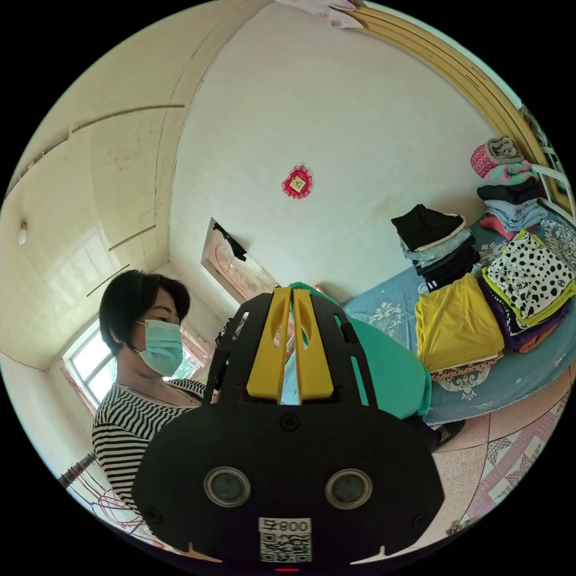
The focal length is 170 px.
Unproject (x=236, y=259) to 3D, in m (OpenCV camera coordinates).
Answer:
(-0.666, -0.411, 2.054)

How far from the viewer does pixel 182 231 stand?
2.244 meters

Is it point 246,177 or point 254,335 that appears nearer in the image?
point 254,335

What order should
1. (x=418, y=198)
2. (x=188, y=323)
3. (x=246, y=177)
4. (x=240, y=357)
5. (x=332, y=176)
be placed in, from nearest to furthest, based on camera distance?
(x=240, y=357) < (x=418, y=198) < (x=332, y=176) < (x=246, y=177) < (x=188, y=323)

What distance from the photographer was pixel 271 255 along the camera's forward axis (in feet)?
5.362

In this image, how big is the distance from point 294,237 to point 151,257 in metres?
2.927

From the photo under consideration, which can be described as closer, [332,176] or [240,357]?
[240,357]

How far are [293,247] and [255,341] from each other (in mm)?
1432

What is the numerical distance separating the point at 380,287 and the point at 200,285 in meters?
2.975

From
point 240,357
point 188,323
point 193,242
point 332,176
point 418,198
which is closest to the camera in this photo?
point 240,357

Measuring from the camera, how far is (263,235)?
60.69 inches

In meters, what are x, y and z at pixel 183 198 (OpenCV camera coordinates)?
(-1.414, -1.256, 1.792)

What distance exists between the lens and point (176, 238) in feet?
8.123

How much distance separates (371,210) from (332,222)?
294mm

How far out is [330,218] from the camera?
1.138m

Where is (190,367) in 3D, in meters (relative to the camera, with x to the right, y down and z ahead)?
(-1.837, 1.413, 2.628)

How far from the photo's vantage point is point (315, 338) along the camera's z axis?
79mm

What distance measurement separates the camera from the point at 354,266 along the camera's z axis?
125.6cm

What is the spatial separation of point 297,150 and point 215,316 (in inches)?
121.92

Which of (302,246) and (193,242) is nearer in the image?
(302,246)

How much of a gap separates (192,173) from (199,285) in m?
2.027

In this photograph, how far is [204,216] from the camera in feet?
5.888

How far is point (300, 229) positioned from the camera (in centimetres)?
131.3
